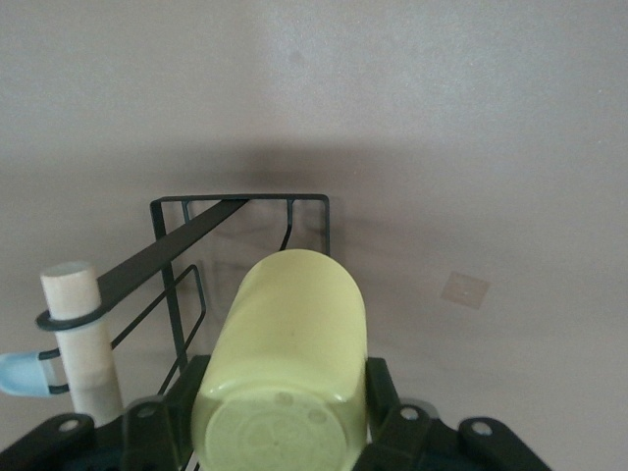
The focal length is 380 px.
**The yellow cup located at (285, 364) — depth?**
approx. 114 millimetres

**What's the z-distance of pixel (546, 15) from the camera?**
approx. 221 millimetres

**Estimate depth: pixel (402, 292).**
approx. 286 millimetres

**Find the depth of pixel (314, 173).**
approx. 266 millimetres

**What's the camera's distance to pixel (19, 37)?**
approx. 261 millimetres

